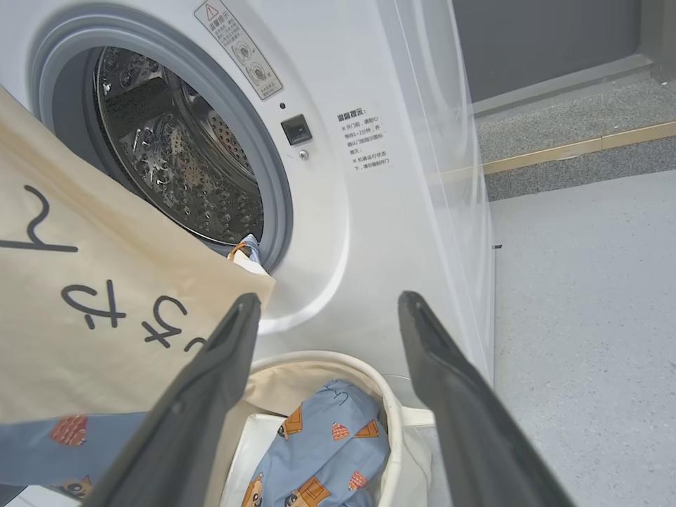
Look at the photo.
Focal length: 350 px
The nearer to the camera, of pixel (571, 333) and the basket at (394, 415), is the basket at (394, 415).
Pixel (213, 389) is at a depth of 7.4 centimetres.
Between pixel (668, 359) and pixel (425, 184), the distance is 51.1 centimetres.
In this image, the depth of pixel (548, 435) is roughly 48.6 centimetres.
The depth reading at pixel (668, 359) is 50.4 centimetres.
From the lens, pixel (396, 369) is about 47.3 centimetres away.
